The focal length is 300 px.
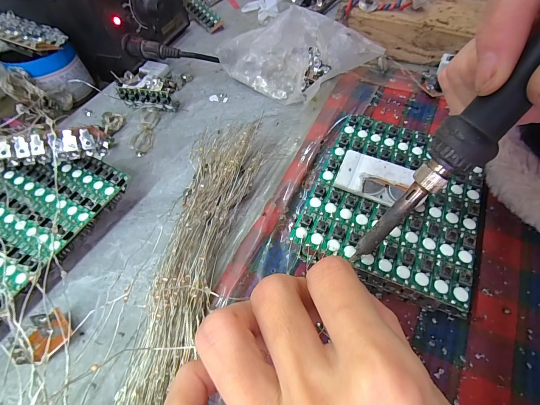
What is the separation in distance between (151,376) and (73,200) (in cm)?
12.3

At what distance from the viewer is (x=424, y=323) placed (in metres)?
0.160

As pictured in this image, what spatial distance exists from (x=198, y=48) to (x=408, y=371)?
0.359m

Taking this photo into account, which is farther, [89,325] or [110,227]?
[110,227]

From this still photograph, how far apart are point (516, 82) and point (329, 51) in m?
0.180

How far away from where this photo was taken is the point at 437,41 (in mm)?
279

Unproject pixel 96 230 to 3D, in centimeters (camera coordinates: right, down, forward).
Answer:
(-11.5, 1.9, 21.2)

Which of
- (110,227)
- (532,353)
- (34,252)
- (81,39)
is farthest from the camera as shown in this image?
(81,39)

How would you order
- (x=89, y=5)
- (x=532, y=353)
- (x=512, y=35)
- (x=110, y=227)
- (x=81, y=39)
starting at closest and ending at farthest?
(x=512, y=35), (x=532, y=353), (x=110, y=227), (x=89, y=5), (x=81, y=39)

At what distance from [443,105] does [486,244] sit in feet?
0.469

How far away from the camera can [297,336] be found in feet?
0.298

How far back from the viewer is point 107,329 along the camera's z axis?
175 millimetres

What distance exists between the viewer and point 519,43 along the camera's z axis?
9.3 centimetres

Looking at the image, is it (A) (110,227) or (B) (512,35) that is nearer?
(B) (512,35)

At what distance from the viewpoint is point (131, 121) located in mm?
273

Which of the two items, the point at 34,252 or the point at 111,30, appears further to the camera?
the point at 111,30

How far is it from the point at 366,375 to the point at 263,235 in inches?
5.08

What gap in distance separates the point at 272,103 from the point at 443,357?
0.233 meters

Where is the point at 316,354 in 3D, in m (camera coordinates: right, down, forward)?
(0.014, 0.045, 0.087)

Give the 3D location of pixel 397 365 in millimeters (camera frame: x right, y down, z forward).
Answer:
(31, 40, 71)

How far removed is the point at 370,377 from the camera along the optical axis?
0.069m

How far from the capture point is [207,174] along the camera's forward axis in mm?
217

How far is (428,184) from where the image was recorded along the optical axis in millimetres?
121
